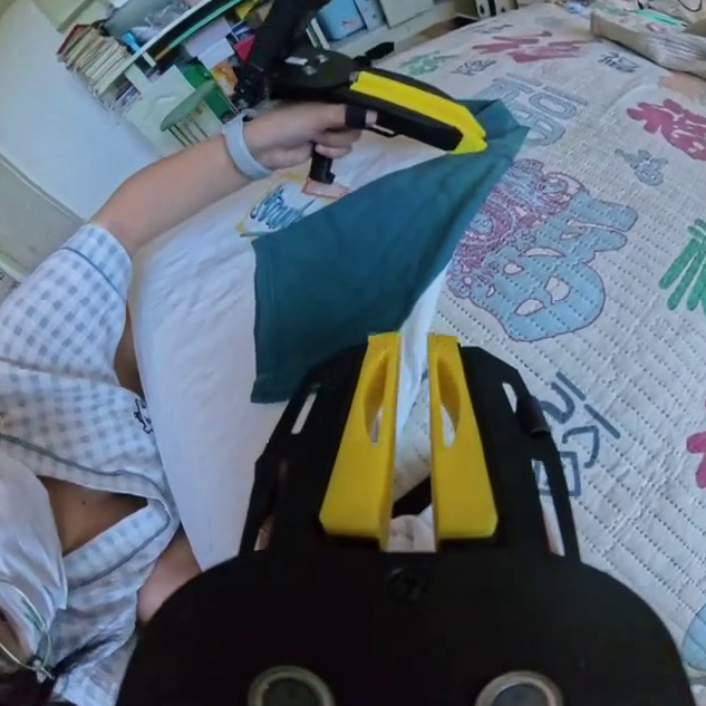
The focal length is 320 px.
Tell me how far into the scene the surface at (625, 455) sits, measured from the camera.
About 14.6cm

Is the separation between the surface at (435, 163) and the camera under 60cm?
Yes

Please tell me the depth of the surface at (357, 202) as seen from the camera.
About 31.6cm

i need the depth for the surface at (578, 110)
About 24.3cm

